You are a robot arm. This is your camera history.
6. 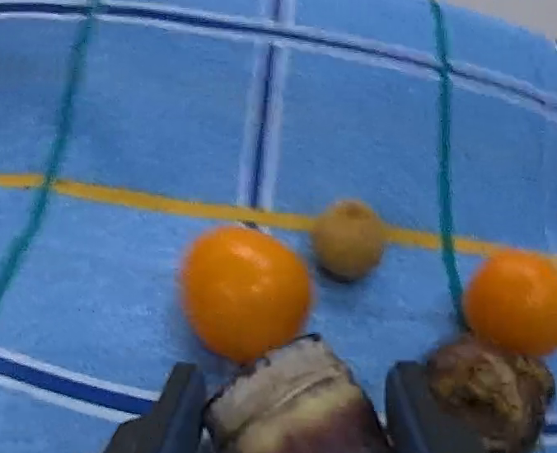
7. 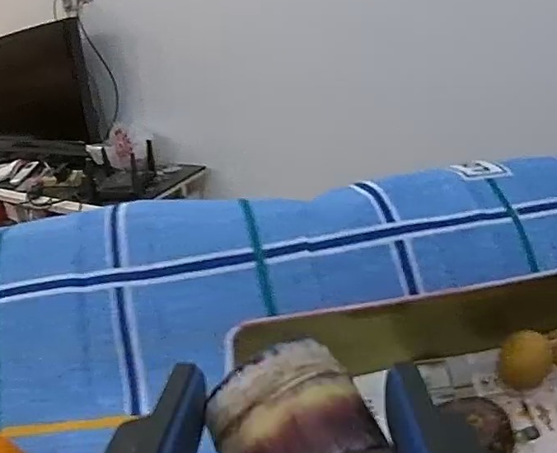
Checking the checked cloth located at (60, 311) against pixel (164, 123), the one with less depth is the checked cloth located at (60, 311).
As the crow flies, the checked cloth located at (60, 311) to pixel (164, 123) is 142.2 cm.
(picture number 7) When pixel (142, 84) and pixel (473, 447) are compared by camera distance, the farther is pixel (142, 84).
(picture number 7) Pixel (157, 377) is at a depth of 24.4 cm.
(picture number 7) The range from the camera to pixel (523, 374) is 21.1 cm.
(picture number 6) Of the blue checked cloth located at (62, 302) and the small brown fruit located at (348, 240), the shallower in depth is the blue checked cloth.
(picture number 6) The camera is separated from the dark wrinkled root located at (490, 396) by 12.1 cm.
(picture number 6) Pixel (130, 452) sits 8.4 cm from the camera.
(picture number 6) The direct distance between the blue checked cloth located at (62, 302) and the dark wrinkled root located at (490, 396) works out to 12.7 cm.
